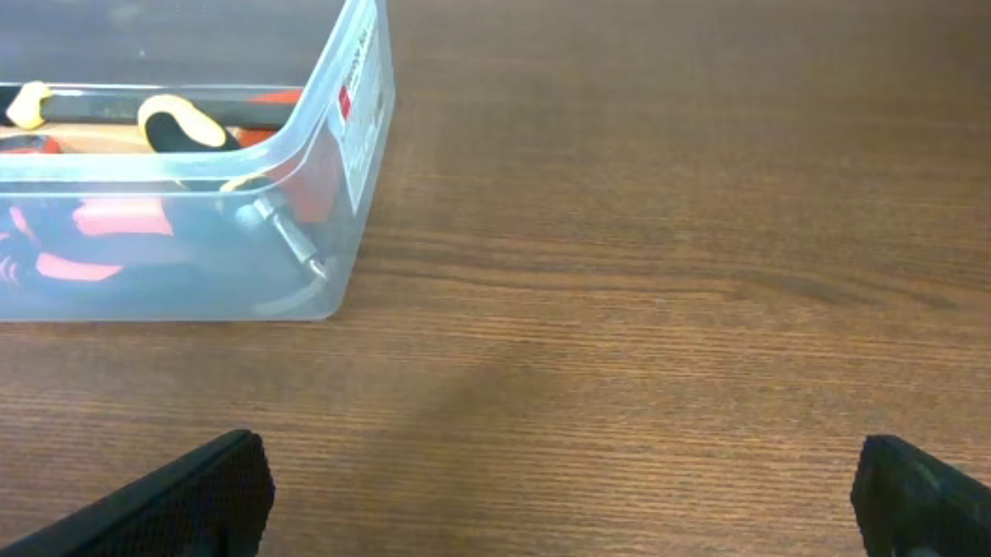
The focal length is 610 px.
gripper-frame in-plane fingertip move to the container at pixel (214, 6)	left 0.180 meters and up 0.052 meters
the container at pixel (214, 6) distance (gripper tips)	0.321 meters
